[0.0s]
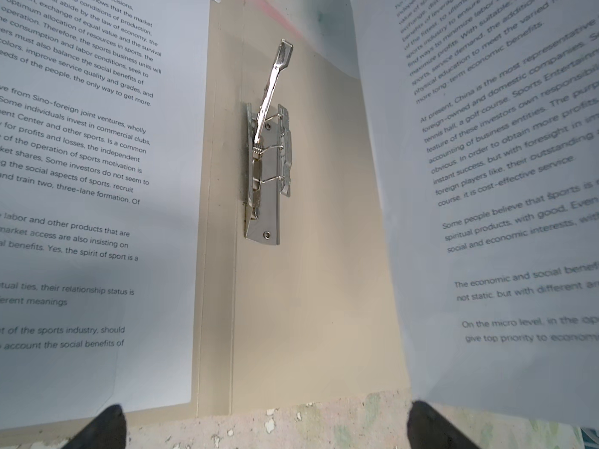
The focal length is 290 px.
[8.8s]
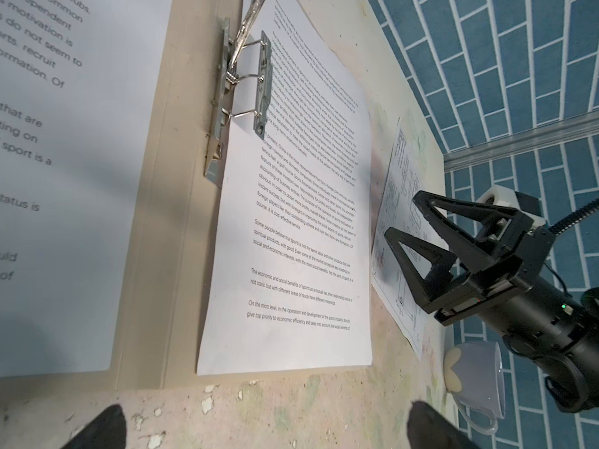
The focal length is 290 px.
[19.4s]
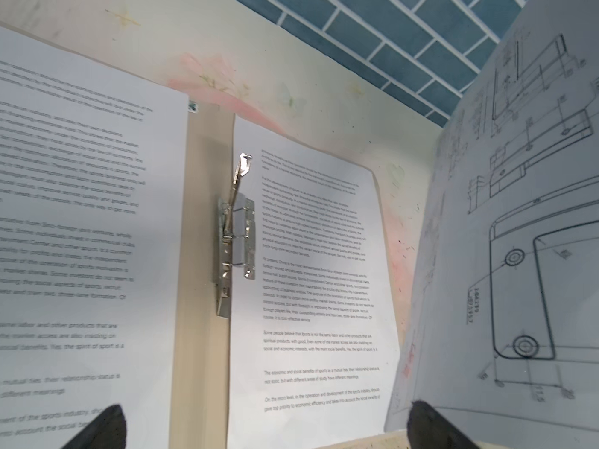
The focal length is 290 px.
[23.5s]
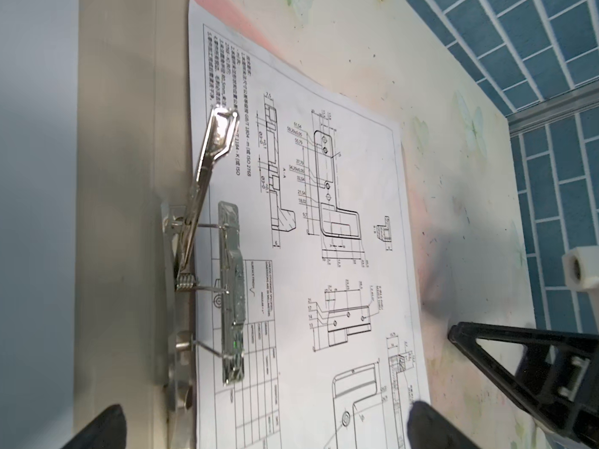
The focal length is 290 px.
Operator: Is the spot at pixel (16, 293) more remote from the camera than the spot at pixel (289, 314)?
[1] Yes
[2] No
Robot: [2]
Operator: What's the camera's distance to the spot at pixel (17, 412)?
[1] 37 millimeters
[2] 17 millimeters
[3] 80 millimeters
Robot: [3]
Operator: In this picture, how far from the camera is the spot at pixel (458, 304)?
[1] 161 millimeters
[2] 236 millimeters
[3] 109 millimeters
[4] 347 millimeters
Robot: [4]
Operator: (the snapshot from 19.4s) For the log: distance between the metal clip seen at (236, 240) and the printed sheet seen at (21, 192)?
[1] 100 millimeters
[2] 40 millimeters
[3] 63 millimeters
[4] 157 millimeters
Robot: [4]
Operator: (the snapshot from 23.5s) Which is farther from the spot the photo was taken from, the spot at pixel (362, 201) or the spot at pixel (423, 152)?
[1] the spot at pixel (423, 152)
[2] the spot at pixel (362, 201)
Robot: [1]
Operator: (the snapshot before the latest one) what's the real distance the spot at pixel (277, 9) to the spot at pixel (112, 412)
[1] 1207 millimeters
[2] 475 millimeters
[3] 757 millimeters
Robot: [2]
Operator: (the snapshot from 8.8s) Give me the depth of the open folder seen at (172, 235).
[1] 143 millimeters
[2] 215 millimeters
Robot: [1]
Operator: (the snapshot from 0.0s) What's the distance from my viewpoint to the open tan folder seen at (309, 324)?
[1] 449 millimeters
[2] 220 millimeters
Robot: [2]
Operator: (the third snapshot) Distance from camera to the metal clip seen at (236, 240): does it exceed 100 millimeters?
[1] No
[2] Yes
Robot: [2]
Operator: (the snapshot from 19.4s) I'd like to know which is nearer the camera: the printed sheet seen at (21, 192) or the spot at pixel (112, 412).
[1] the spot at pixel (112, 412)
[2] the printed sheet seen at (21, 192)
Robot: [1]
